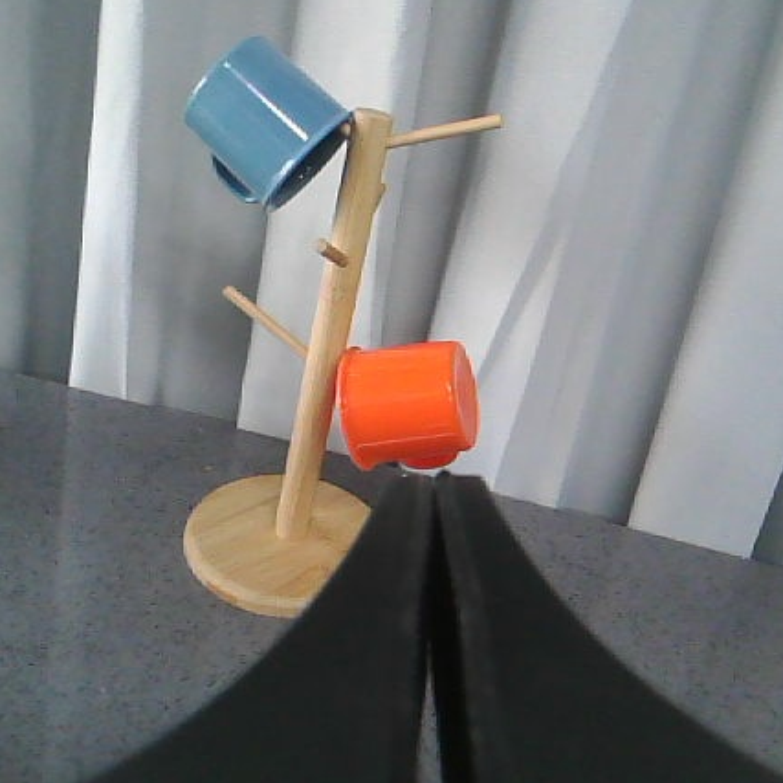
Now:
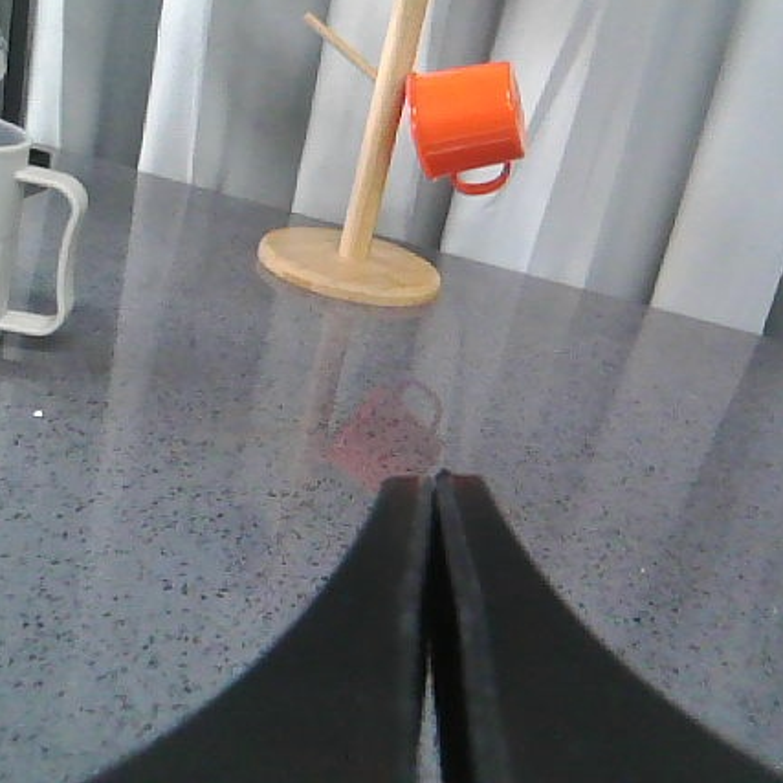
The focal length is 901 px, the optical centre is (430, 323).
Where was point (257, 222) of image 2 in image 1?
[191, 468]
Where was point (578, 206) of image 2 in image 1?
[547, 424]
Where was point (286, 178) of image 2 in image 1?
[232, 380]
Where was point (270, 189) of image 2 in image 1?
[214, 390]
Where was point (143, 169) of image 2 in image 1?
[74, 383]
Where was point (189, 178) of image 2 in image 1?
[123, 393]
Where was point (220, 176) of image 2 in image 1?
[158, 383]
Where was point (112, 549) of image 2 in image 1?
out of view
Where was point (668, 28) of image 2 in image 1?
[641, 242]
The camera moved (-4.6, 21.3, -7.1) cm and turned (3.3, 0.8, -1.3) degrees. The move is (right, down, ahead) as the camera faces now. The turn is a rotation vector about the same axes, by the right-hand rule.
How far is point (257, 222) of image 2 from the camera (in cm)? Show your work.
Match in image 1: (191, 468)
Lens distortion: small
Without the rotation = (191, 468) rotated by (-3.3, -0.8, 1.3) degrees = (171, 517)
Disparity in y = 517 − 222 = 295 px
Pixels from centre = 517 − 323 = 194 px
Depth = (focal length × move down − pixels from centre × move ahead) ÷ disparity = (901 × 21.3 − 194 × (-7.1)) ÷ 295 = (19191.3 − (-1377.4)) ÷ 295 = 20568.7 ÷ 295 = 69.7 cm
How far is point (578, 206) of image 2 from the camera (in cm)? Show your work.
Match in image 1: (547, 424)
Lens distortion: small
Without the rotation = (547, 424) rotated by (-3.3, -0.8, 1.3) degrees = (532, 479)
Disparity in y = 479 − 206 = 273 px
Pixels from centre = 479 − 323 = 156 px
Depth = (focal length × move down − pixels from centre × move ahead) ÷ disparity = (901 × 21.3 − 156 × (-7.1)) ÷ 273 = (19191.3 − (-1107.6)) ÷ 273 = 20298.9 ÷ 273 = 74.4 cm
